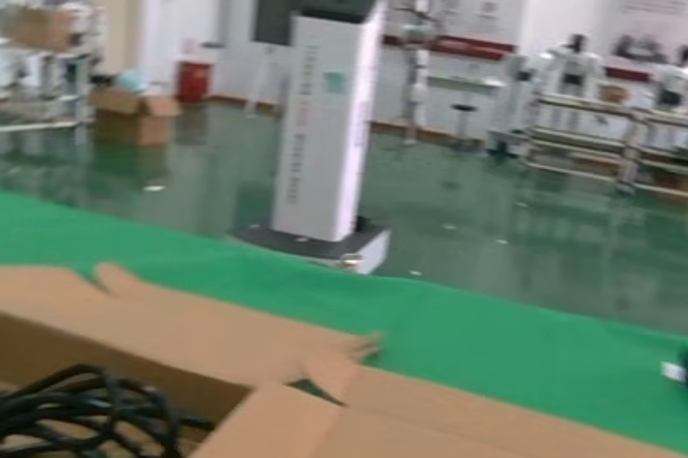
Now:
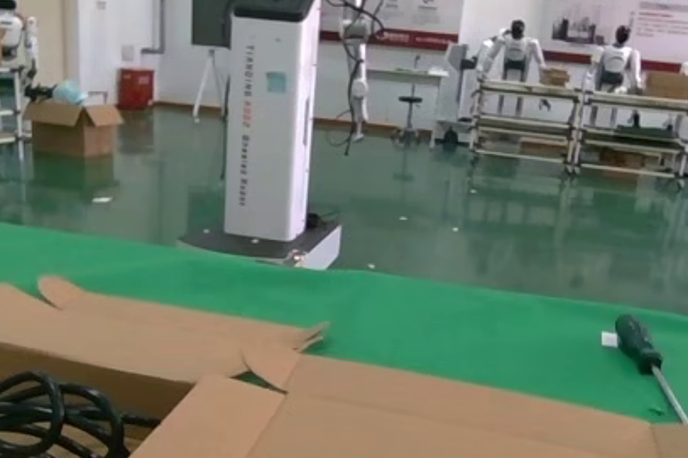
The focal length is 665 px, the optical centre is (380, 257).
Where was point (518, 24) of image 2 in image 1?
[578, 38]
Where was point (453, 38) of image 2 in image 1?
[511, 48]
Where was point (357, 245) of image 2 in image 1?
[403, 251]
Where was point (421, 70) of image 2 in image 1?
[477, 79]
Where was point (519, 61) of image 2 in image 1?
[578, 76]
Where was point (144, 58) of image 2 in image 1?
[204, 52]
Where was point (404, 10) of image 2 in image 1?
[464, 19]
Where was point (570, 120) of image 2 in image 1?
[626, 139]
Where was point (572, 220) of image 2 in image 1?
[621, 240]
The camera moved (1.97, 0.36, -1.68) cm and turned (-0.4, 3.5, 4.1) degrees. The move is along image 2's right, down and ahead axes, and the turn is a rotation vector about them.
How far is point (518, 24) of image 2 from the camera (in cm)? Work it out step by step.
In image 1: (578, 38)
Lens distortion: small
Without the rotation = (578, 38) rotated by (0.4, -3.5, -4.1) degrees = (519, 24)
Disparity in x = 519 − 518 = 1 px, too small to triangulate
Depth ≈ 625.7 cm
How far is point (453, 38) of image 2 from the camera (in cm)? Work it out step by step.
In image 1: (511, 48)
Lens distortion: small
Without the rotation = (511, 48) rotated by (0.4, -3.5, -4.1) degrees = (454, 38)
Disparity in x = 454 − 453 = 1 px, too small to triangulate
Depth ≈ 658.0 cm
